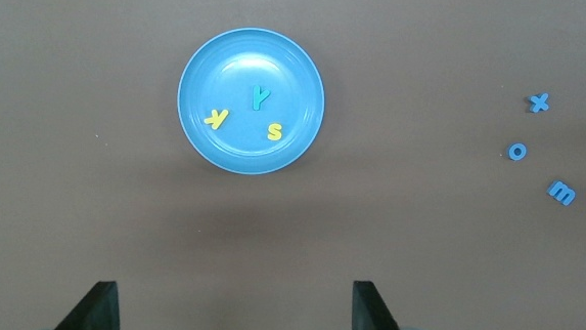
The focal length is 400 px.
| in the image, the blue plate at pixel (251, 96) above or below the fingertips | Above. |
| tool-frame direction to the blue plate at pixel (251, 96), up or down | Up. |
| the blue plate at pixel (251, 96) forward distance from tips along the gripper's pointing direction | 39.8 centimeters. |
